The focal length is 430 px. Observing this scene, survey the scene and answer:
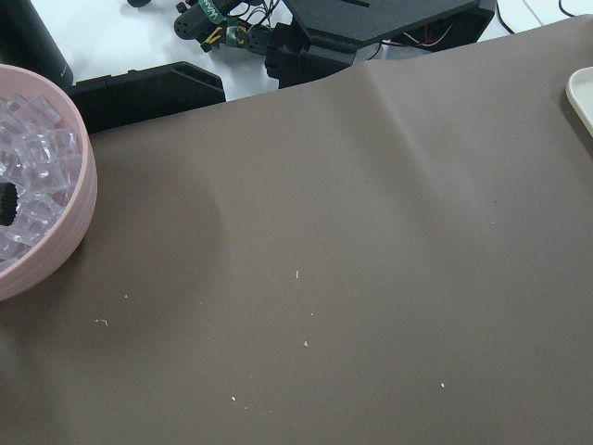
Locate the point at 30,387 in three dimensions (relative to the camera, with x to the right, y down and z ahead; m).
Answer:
(-0.207, 0.127, 0.333)

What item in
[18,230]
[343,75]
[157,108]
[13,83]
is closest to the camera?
[18,230]

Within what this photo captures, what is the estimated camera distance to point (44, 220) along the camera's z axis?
1.106ft

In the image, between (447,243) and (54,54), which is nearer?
(447,243)

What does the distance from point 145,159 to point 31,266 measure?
0.539 ft

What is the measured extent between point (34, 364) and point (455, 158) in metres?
0.420

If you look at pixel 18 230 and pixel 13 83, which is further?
pixel 13 83

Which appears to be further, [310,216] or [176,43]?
[176,43]

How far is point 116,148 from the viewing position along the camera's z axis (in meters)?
0.425

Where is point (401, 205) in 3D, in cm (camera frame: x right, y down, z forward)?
(10.0, -1.9, 41.1)

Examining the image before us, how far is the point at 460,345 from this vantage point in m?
0.359

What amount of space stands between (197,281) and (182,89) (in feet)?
0.643

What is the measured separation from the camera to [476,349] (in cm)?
35.8

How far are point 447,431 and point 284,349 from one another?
140 millimetres

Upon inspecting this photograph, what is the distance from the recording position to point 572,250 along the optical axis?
1.304 ft

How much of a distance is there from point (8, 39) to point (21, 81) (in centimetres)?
19.9

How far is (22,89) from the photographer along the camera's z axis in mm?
356

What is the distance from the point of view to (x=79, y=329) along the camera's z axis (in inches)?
13.89

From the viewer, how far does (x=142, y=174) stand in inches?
16.32

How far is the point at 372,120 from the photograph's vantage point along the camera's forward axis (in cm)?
45.2

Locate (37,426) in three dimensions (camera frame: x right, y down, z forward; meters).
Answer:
(-0.195, 0.152, 0.322)

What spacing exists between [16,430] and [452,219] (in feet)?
1.315

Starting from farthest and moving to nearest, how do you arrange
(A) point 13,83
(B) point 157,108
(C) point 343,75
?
(C) point 343,75 > (B) point 157,108 > (A) point 13,83
